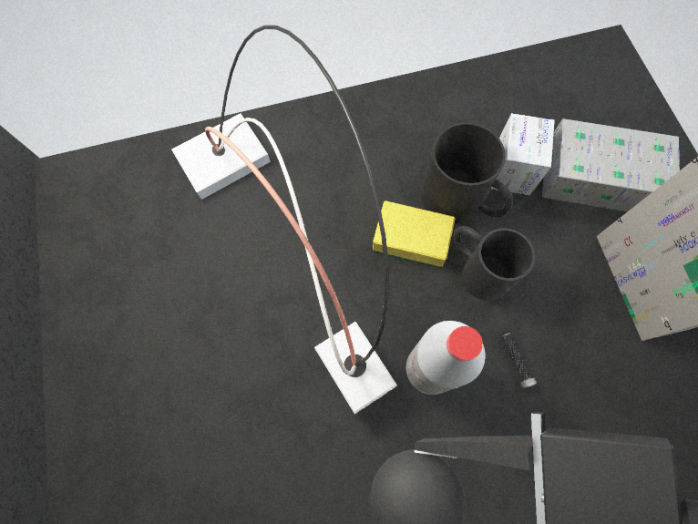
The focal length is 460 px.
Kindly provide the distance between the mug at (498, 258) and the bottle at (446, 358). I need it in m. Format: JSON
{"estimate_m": 0.258}
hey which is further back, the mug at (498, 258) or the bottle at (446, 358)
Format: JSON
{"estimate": "mug"}
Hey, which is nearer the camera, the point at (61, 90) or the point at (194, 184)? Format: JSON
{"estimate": "point at (194, 184)"}
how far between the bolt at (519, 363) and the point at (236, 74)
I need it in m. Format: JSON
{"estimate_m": 1.419}
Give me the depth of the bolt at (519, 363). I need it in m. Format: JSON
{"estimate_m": 0.590}
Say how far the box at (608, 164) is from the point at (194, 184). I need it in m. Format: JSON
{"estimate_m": 0.580}
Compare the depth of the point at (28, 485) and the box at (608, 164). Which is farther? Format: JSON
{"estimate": "box at (608, 164)"}
